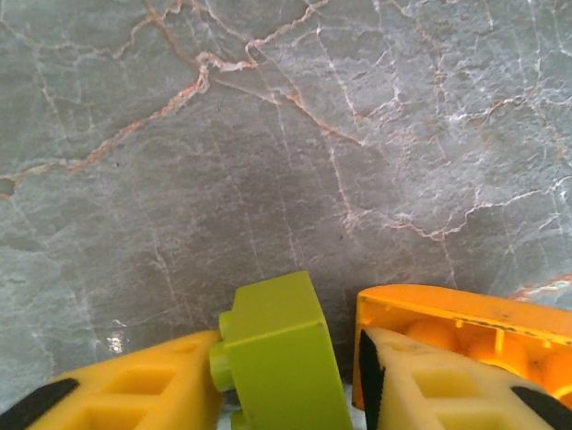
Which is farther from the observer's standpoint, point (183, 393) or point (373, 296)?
point (373, 296)

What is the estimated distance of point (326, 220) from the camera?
0.317ft

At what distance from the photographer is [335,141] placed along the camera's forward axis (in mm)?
94

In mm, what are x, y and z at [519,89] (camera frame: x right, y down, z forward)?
(64, -34, 99)

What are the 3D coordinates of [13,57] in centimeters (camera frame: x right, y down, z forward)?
(-6.3, -3.6, 8.2)

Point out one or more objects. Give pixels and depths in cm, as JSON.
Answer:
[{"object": "orange lego", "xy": [472, 315], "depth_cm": 8.3}, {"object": "lime green lego", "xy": [276, 347], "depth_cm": 6.7}]

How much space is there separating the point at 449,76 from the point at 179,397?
0.324ft

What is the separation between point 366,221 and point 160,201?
0.177ft

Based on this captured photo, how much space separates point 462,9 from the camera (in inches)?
3.72

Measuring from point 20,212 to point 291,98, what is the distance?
0.072m

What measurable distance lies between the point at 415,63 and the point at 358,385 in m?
0.085

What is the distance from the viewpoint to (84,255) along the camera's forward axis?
0.294 feet

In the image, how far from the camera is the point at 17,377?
9.1 cm

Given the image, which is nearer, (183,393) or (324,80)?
(183,393)

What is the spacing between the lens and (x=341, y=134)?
9.4 centimetres

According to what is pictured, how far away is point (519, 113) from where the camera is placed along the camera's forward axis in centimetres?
10.0

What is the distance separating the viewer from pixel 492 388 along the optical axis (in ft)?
0.204
